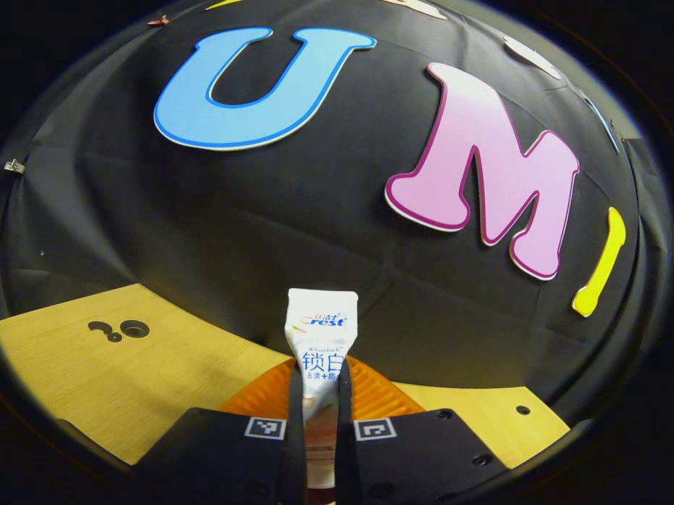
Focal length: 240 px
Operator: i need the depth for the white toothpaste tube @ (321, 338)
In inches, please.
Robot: Approximately 5.2 inches
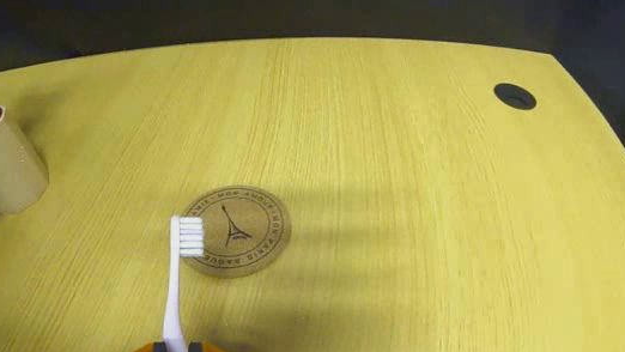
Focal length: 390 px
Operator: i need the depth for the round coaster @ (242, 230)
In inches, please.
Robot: Approximately 11.3 inches
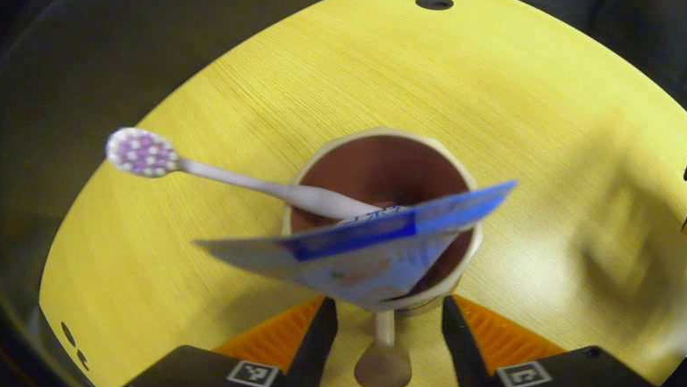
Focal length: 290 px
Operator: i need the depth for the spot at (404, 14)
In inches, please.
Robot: Approximately 12.3 inches
